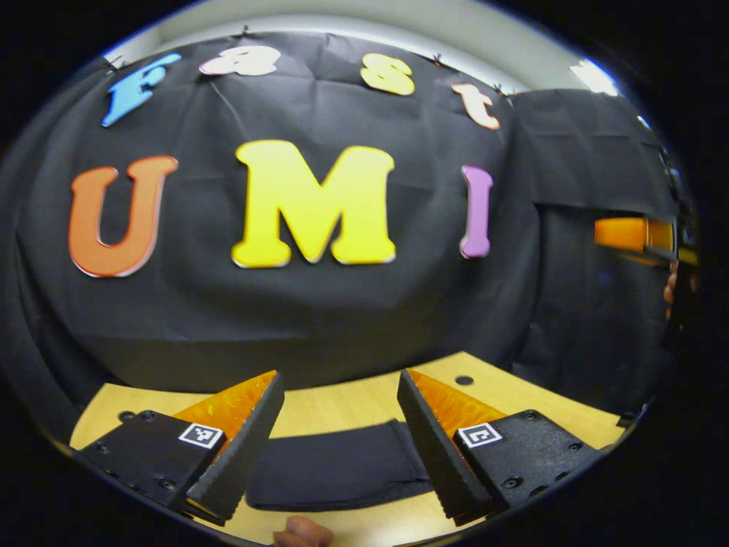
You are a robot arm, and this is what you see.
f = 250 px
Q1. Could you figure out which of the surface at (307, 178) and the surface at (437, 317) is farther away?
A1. the surface at (437, 317)

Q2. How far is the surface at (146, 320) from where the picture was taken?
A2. about 13.4 inches

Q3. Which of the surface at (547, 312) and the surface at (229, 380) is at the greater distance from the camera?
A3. the surface at (547, 312)

